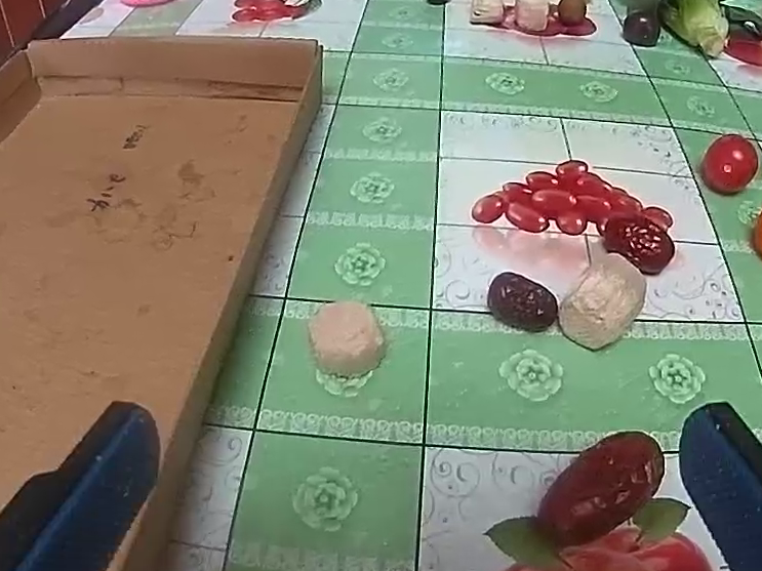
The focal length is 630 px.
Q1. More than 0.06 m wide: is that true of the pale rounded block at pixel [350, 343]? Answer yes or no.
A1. no

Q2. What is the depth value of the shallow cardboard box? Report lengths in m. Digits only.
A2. 0.251

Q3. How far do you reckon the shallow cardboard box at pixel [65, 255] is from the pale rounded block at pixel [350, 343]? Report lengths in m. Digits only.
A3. 0.142

